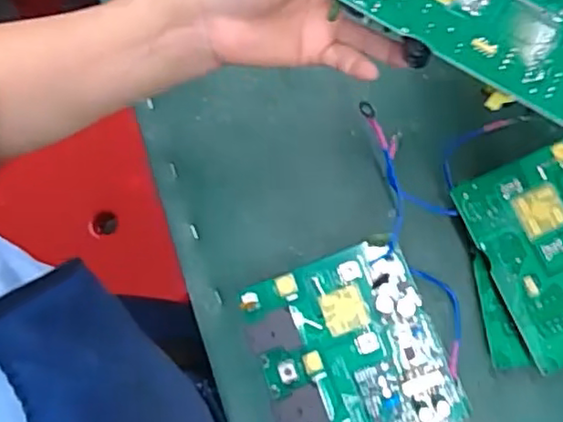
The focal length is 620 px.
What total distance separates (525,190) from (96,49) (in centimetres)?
27.5

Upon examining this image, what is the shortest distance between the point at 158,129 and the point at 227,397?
0.20 metres

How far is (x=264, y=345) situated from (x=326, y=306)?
50 mm

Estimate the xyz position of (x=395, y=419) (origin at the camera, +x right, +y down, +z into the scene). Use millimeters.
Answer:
(76, 136, 405)

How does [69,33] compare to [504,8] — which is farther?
[69,33]

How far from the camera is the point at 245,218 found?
0.47 m

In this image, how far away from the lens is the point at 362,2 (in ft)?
0.98

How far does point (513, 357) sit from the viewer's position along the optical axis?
409 mm

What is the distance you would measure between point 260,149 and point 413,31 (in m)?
0.21

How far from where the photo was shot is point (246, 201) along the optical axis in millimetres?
477

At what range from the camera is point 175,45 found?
1.075 feet

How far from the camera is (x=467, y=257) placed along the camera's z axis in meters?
0.44

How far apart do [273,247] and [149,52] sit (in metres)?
0.18

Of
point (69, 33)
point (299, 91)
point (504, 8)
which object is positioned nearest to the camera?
point (504, 8)

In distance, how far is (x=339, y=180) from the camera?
470 mm

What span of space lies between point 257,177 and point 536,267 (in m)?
0.21

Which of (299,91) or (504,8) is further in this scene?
(299,91)

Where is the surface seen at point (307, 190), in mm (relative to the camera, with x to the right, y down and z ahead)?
(21, -16, 472)

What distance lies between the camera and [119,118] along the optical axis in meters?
0.73

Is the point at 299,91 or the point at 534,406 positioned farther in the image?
the point at 299,91

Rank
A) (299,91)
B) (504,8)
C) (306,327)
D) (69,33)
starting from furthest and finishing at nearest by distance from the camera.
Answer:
(299,91) > (306,327) > (69,33) > (504,8)

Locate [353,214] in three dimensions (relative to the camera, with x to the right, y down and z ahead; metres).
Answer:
(0.055, 0.002, 0.461)

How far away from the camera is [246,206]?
0.48 m
